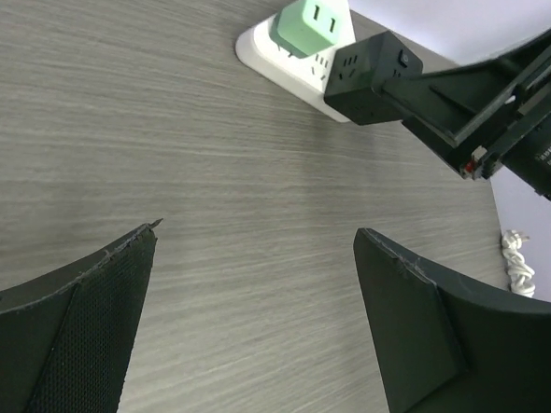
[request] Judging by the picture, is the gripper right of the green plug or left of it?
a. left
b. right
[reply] a
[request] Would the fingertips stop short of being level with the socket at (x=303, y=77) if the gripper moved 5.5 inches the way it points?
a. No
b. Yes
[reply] b
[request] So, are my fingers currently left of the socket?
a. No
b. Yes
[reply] b
